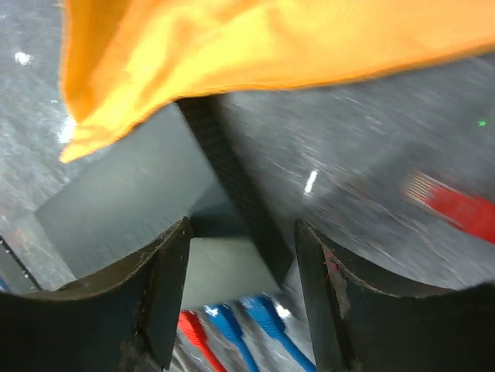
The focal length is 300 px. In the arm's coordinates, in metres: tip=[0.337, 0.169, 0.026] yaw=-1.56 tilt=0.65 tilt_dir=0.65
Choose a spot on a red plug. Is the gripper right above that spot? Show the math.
Red plug: at (469, 213)
Going straight down, the gripper lands at: (242, 229)
Gap right in the picture: about 0.092 m
Gap up in the picture: about 0.021 m
Picture right, in the arm's axes = (cos(yaw), sin(yaw)) = (cos(-1.56), sin(-1.56)) = (0.011, -1.000)
Picture up, in the arm's axes = (-sin(yaw), cos(yaw)) = (1.000, 0.011)
Move = gap right * picture right + gap up * picture up = 0.092 * (0.011, -1.000) + 0.021 * (1.000, 0.011) = (0.022, -0.092) m
New position = tip + move = (0.337, 0.169) + (0.022, -0.092) = (0.359, 0.077) m
Length of the move = sqrt(0.022^2 + (-0.092)^2) = 0.095 m
Lined up (within 0.02 m)? 0.095 >= 0.02, so no
